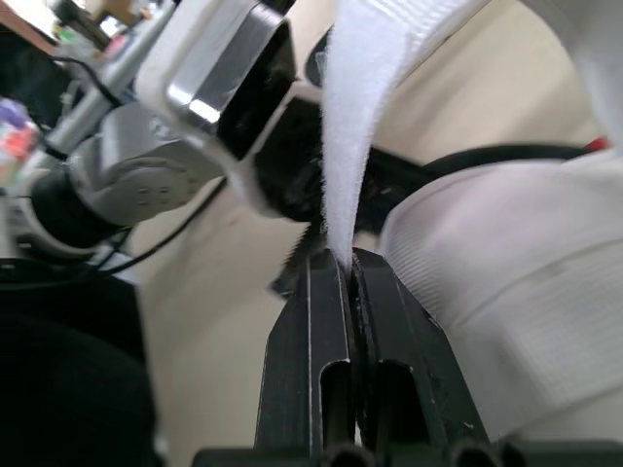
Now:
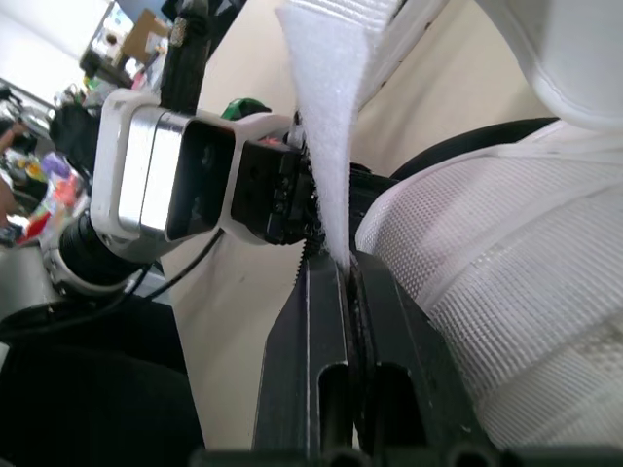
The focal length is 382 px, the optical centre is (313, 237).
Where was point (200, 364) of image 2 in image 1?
[164, 346]
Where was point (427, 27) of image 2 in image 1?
[447, 43]
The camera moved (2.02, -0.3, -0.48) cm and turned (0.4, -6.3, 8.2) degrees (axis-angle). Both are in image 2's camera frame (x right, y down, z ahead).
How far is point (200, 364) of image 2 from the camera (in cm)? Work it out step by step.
Match in image 1: (164, 346)
Lens distortion: small
With the camera's turn undone = (164, 346) rotated by (-0.4, 6.3, -8.2) degrees = (227, 362)
Shift in x = 227 − 200 = 27 px
Pixels from centre = 227 − 313 = -86 px
Depth = (focal length × move right − pixels from centre × move ahead) ÷ shift = (382 × 2.02 − (-86) × (-0.48)) ÷ 27 = (771.64 − 41.28) ÷ 27 = 730.36 ÷ 27 = 27.1 cm
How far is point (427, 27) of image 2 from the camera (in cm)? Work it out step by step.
Match in image 1: (447, 43)
Lens distortion: small
With the camera's turn undone = (447, 43) rotated by (-0.4, 6.3, -8.2) degrees = (465, 17)
Shift in x = 465 − 427 = 38 px
Pixels from centre = 465 − 313 = 152 px
Depth = (focal length × move right − pixels from centre × move ahead) ÷ shift = (382 × 2.02 − 152 × (-0.48)) ÷ 38 = (771.64 − (-72.96)) ÷ 38 = 844.6 ÷ 38 = 22.2 cm
